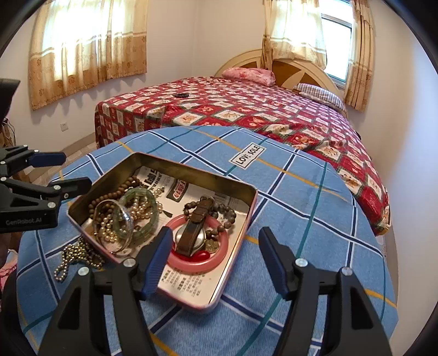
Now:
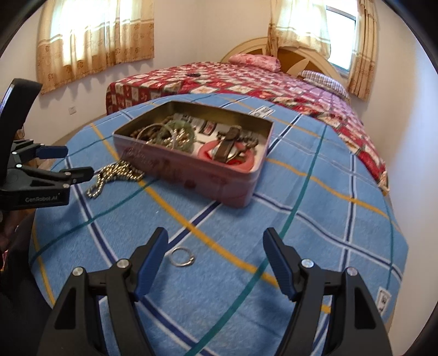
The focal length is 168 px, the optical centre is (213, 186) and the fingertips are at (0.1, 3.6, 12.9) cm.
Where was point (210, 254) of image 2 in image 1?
out of view
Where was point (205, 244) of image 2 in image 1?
[164, 350]
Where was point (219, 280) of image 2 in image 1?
out of view
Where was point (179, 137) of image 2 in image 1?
[141, 209]
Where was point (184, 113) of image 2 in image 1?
[152, 166]
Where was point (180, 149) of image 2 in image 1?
[139, 233]
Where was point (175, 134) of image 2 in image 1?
[136, 208]
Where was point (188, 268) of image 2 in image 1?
out of view
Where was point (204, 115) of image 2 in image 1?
[173, 171]
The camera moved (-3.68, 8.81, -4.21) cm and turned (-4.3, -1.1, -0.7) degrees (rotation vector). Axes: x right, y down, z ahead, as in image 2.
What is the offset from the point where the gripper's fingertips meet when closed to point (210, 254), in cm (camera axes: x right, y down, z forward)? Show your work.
In image 1: out of view, so can't triangulate
Depth by eye ≈ 13.5 cm
Right of the camera ≈ -0.2 cm
Down from the camera ≈ 5.7 cm
From the fingertips = (right, down, depth) - fingertips = (-0.2, 5.7, 13.5) - (0.1, 3.6, 12.9) = (-0.3, 2.1, 0.6) cm
If I closed now, would that point be between the fingertips? no
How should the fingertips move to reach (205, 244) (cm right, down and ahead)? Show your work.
In image 1: (164, 350)
Lens distortion: too large to triangulate
Depth by eye ≈ 14.3 cm
Right of the camera ≈ -0.7 cm
Down from the camera ≈ 5.1 cm
From the fingertips = (right, down, depth) - fingertips = (-0.7, 5.1, 14.3) - (0.1, 3.6, 12.9) = (-0.8, 1.5, 1.4) cm
If I closed now, would that point be between the fingertips? maybe
